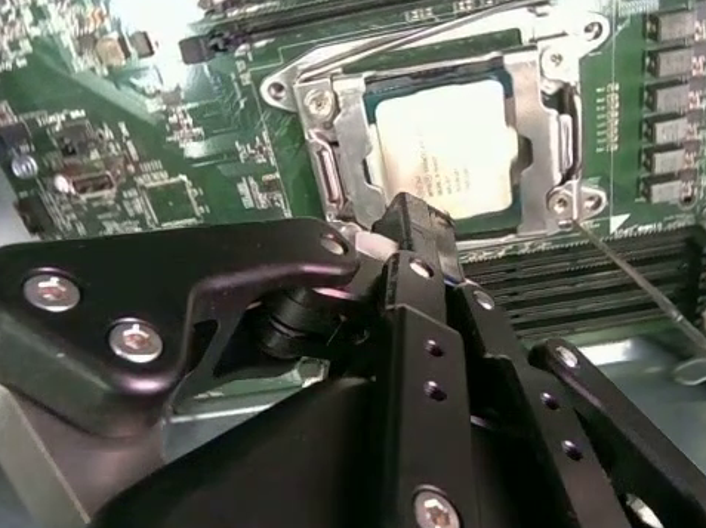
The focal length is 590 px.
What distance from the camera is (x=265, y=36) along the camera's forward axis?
0.556 ft

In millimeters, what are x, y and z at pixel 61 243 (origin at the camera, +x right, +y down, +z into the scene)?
(-39, -3, 80)

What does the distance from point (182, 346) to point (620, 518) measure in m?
0.06

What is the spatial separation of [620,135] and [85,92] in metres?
0.17

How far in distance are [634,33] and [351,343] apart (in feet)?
0.43

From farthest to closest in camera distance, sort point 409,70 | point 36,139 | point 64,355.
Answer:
point 36,139 → point 409,70 → point 64,355

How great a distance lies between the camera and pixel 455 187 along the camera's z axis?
7.35 inches

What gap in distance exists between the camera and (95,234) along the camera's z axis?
209mm

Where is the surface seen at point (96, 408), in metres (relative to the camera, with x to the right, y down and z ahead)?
(-0.029, 0.016, 0.067)

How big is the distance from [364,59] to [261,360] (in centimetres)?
10.3

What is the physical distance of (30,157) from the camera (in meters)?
0.19

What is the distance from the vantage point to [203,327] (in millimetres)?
94

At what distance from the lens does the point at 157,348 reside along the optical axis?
0.237ft

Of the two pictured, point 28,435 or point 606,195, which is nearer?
point 28,435

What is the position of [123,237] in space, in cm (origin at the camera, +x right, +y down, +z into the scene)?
(-3.3, -0.4, 8.5)

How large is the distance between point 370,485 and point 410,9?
13.9cm

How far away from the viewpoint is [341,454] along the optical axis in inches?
2.94

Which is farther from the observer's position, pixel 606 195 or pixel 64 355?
pixel 606 195

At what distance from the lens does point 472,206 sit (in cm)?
19.0

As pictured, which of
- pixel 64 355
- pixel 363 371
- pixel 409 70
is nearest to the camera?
pixel 64 355

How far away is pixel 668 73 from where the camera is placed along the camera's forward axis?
16.7 cm

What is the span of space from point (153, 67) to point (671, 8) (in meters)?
0.15

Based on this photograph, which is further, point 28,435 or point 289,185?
point 289,185
